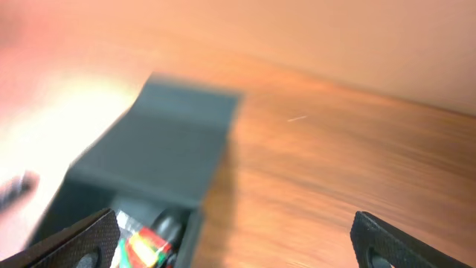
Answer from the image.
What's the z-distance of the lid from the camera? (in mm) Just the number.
373
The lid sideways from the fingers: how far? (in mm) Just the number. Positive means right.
-128
